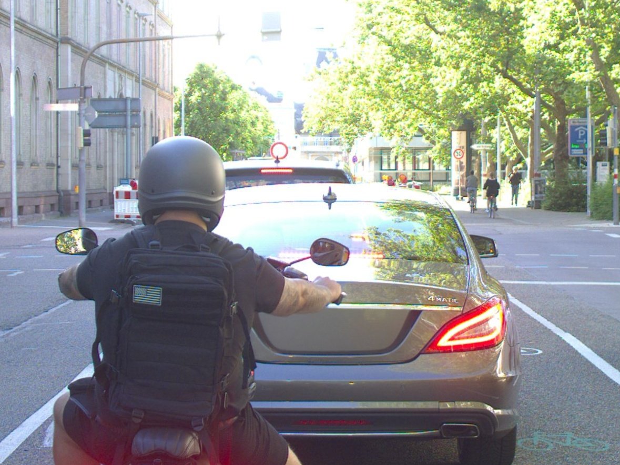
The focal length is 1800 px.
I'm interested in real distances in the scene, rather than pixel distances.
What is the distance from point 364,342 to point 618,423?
11.0 feet

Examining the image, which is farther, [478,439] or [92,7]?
[92,7]

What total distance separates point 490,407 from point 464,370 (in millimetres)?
207

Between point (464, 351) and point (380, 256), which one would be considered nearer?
point (464, 351)

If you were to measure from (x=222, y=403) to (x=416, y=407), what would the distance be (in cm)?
314

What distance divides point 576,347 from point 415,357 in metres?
7.80

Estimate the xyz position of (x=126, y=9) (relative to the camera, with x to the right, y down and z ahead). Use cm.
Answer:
(-746, -902, 7323)

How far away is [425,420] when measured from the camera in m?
8.04

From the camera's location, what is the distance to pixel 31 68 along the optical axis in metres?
48.9

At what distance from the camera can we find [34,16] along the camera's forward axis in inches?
2063

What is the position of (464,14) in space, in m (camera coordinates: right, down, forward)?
(6.07, -8.50, 70.51)

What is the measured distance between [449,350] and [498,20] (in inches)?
2604

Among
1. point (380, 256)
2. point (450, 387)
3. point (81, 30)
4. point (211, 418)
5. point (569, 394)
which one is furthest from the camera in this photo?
point (81, 30)

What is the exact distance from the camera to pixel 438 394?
26.4ft

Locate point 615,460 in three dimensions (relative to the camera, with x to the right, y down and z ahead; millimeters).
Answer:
(1626, 1203, 9593)

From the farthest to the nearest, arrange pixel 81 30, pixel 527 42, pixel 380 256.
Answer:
1. pixel 527 42
2. pixel 81 30
3. pixel 380 256

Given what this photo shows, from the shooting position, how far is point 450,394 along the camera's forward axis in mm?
8024

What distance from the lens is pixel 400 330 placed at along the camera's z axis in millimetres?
8145

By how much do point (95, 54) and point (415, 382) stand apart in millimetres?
56687

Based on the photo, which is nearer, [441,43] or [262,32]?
[262,32]

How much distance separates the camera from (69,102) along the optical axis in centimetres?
5221

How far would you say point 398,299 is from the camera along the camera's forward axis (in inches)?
318

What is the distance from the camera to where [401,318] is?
810 centimetres
